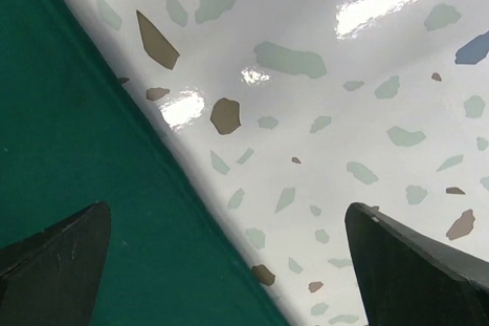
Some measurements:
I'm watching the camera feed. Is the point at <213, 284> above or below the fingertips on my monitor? below
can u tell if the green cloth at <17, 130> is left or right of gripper left
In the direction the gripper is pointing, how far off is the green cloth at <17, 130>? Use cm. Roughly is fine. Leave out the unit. 6
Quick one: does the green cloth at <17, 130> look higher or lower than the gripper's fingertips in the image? higher
